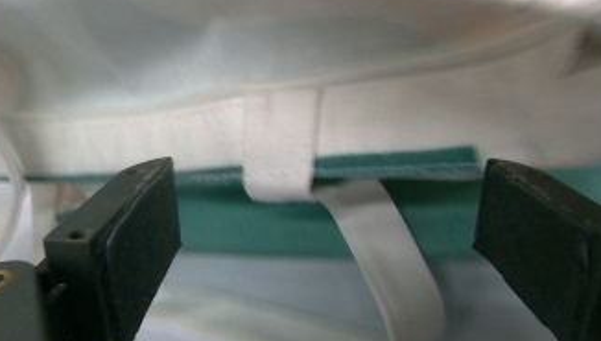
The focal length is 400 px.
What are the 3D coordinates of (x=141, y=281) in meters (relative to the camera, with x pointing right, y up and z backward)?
(-0.034, -0.023, -0.085)

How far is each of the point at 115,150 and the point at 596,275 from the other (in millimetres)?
175

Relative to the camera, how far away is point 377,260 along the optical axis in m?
0.156

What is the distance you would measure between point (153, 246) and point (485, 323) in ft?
0.388

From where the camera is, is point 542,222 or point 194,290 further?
point 194,290

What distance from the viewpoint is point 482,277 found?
14.8 centimetres

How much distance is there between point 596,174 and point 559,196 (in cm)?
7.9

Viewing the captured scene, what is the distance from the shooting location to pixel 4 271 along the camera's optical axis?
68mm

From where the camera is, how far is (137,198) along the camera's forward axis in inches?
3.27

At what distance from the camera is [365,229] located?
0.527 feet

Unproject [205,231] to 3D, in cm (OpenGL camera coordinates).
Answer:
(-4.6, -2.9, -19.5)

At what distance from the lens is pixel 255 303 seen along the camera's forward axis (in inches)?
7.08

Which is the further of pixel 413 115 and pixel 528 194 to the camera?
pixel 413 115

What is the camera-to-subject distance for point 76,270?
0.069m

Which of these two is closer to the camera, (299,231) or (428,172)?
(428,172)

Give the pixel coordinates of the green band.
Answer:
(246,225)

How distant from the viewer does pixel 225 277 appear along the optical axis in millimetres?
195

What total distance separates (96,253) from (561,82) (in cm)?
10.8
